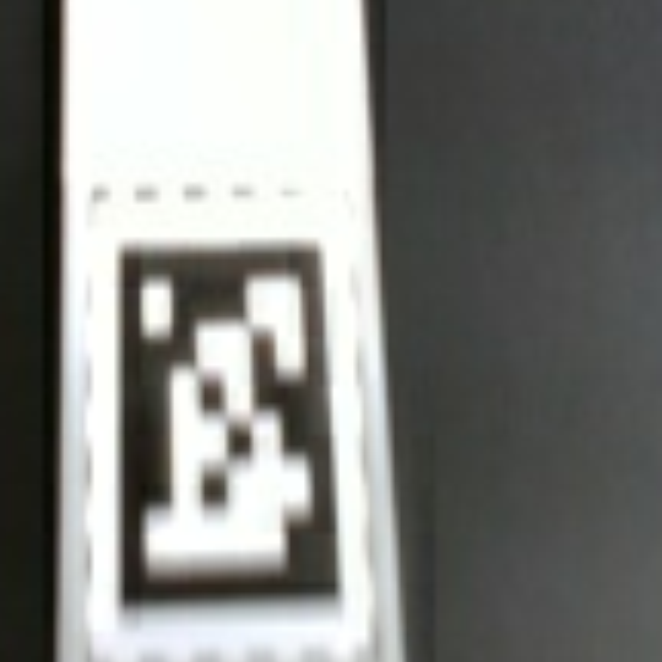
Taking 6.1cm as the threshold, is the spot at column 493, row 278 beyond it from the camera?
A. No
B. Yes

B

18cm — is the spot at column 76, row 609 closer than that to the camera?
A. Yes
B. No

A

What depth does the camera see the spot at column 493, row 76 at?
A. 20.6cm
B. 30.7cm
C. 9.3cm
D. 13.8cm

D

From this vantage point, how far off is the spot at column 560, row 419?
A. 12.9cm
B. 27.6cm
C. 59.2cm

A

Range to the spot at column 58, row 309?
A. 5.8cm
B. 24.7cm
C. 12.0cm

C

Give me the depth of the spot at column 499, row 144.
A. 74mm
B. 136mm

B

